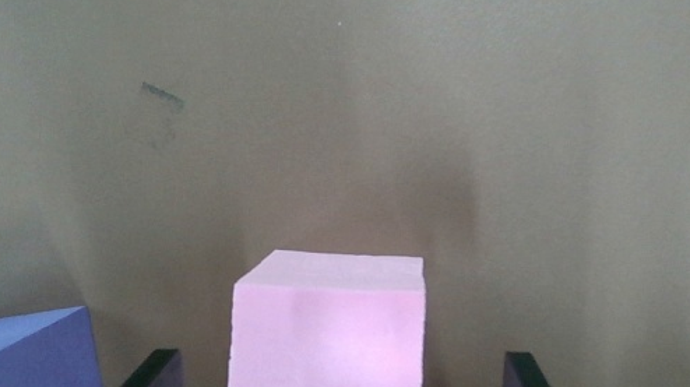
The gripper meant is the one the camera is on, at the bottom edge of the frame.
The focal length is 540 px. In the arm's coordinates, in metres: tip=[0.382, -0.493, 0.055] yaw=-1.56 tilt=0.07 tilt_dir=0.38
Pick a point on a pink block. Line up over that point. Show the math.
Pink block: at (327, 376)
Where the gripper would land: (344, 376)
Gap right in the image ≈ -0.006 m
Gap up in the image ≈ 0.000 m
Image right, in the arm's axes = (cos(yaw), sin(yaw)) = (cos(-1.56), sin(-1.56)) = (0.011, -1.000)
Image up, in the arm's axes = (-sin(yaw), cos(yaw)) = (1.000, 0.011)
Move = gap right × image right + gap up × image up = -0.006 × (0.011, -1.000) + 0.000 × (1.000, 0.011) = (0.000, 0.006) m
New position = tip + move = (0.382, -0.493) + (0.000, 0.006) = (0.382, -0.487) m
Distance to move = √(0.000² + 0.006²) = 0.006 m
Lined up to begin with (within 0.02 m)? 0.006 < 0.02, so yes
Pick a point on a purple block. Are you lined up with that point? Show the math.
Purple block: at (9, 382)
Where the gripper would land: (344, 376)
Gap right in the image ≈ -0.116 m
Gap up in the image ≈ -0.006 m
Image right, in the arm's axes = (cos(yaw), sin(yaw)) = (cos(-1.56), sin(-1.56)) = (0.011, -1.000)
Image up, in the arm's axes = (-sin(yaw), cos(yaw)) = (1.000, 0.011)
Move = gap right × image right + gap up × image up = -0.116 × (0.011, -1.000) + (-0.006) × (1.000, 0.011) = (-0.007, 0.116) m
New position = tip + move = (0.382, -0.493) + (-0.007, 0.116) = (0.375, -0.377) m
Distance to move = √((-0.007)² + 0.116²) = 0.116 m
Lined up (within 0.02 m)? 0.116 ≥ 0.02, so no
